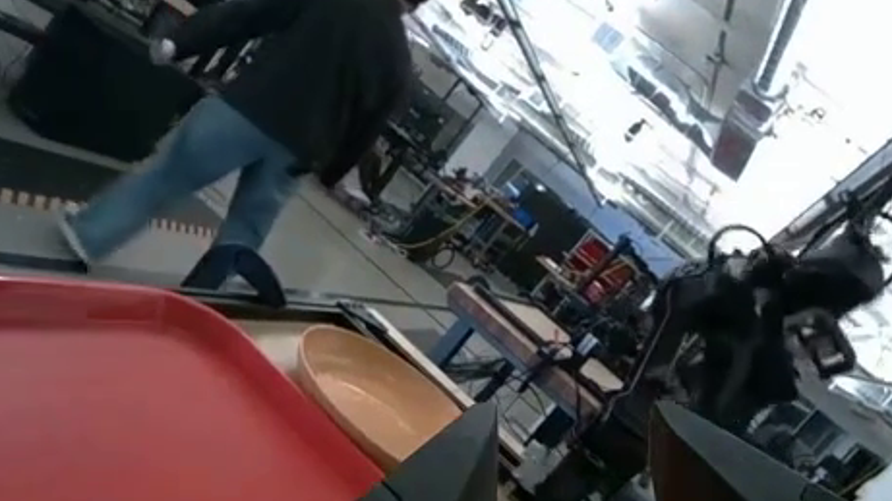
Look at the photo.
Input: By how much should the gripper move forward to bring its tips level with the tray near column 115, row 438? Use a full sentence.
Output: Looking down the gripper's axis, the fingertips are behind the tray near column 115, row 438 by 23.2 cm.
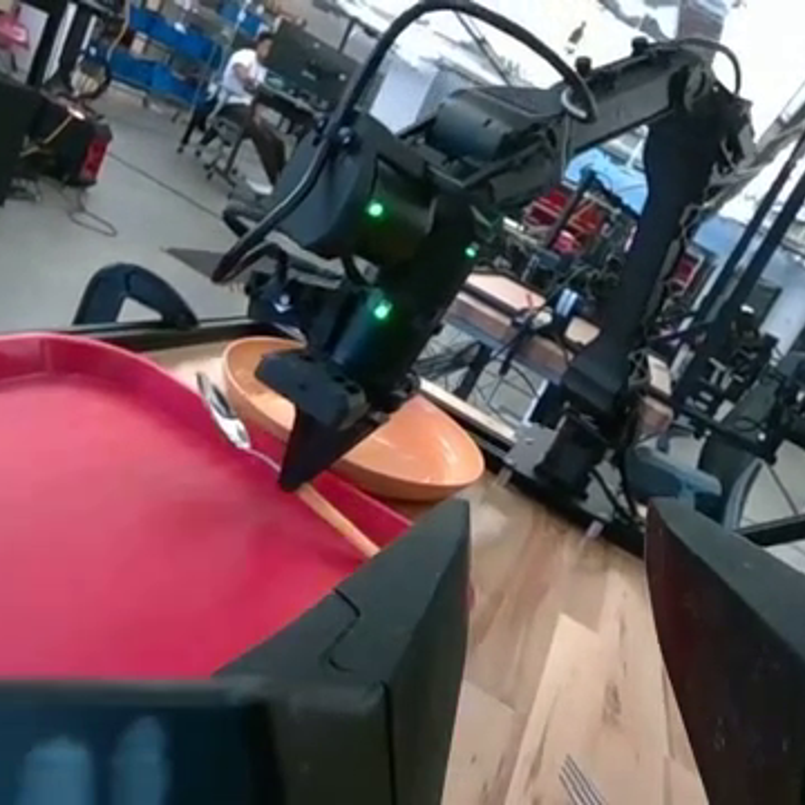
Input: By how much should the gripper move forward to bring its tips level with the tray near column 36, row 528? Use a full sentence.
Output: Looking down the gripper's axis, the fingertips are behind the tray near column 36, row 528 by 22.2 cm.
